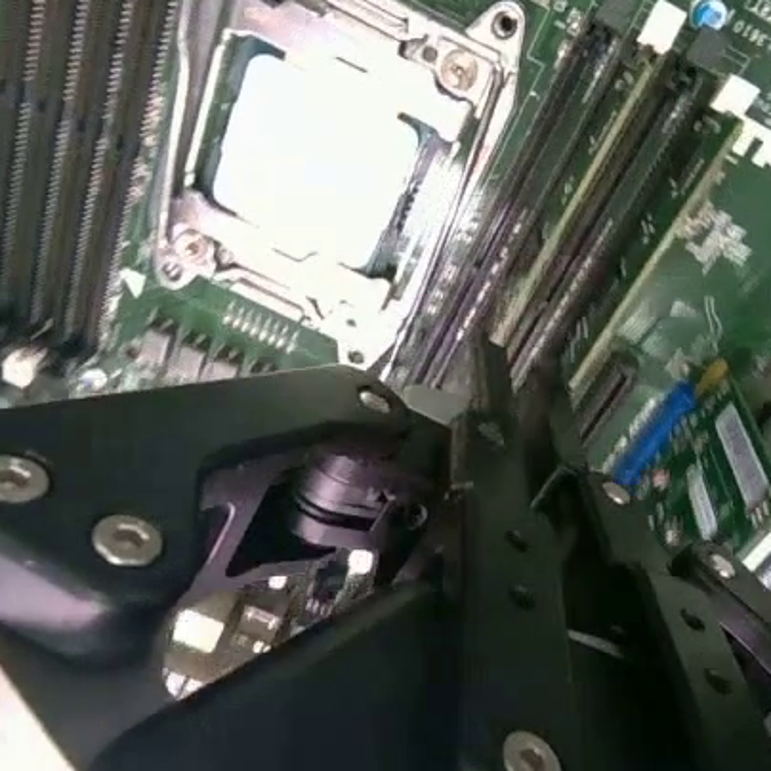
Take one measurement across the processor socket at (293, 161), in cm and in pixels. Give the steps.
Real size ≈ 7.5 cm
Opposite edges: (172, 144), (473, 188)
Size in the image = √((473 − 172)² + (188 − 144)²) = 304 px
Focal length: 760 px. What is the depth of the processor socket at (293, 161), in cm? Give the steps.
Depth = focal length × real size ÷ size in the image = 760 × 7.5 ÷ 304 = 18.8 cm
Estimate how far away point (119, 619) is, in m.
0.07
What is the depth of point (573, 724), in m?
0.07
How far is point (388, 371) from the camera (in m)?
0.22
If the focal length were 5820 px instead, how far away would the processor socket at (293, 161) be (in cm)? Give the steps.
Depth = focal length × real size ÷ size in the image = 5820 × 7.5 ÷ 304 = 143.6 cm
